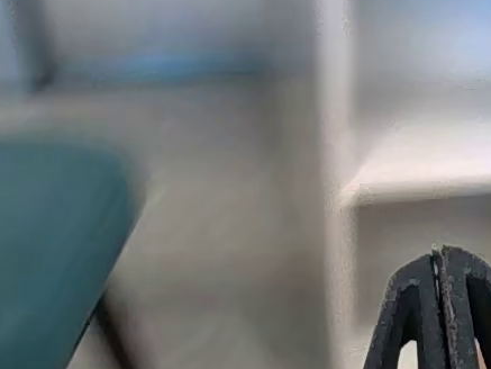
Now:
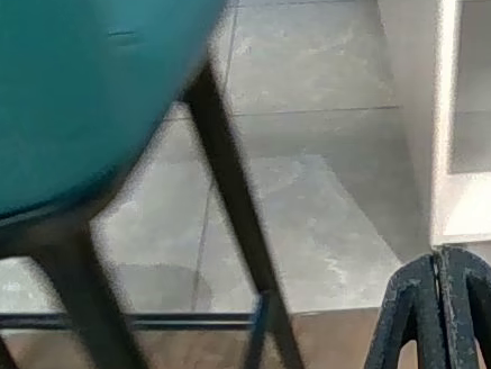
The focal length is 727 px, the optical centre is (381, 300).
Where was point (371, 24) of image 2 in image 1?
[279, 172]
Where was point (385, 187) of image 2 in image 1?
[296, 341]
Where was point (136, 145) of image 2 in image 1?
out of view
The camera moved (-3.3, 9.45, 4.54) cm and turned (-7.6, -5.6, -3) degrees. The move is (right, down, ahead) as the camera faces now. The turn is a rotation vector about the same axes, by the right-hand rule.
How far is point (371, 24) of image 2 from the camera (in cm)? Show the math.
In image 1: (279, 172)
Lens distortion: small
Without the rotation = (279, 172) rotated by (7.6, 5.6, 3) degrees = (358, 68)
Parallax in y = 68 - 24 = 44 px
Pixels from centre = 68 - 300 = -232 px
Depth = (focal length × move down - pixels from centre × move ahead) / parallax = (727 × 9.45 - (-232) × 4.54) / 44 = (6870.15 - (-1053.28)) / 44 = 7923.43 / 44 = 180.1 cm
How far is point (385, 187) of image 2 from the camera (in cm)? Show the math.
In image 1: (296, 341)
Lens distortion: small
Without the rotation = (296, 341) rotated by (7.6, 5.6, 3) degrees = (368, 242)
Parallax in y = 242 - 187 = 55 px
Pixels from centre = 242 - 300 = -58 px
Depth = (focal length × move down - pixels from centre × move ahead) / parallax = (727 × 9.45 - (-58) × 4.54) / 55 = (6870.15 - (-263.32)) / 55 = 7133.47 / 55 = 129.7 cm
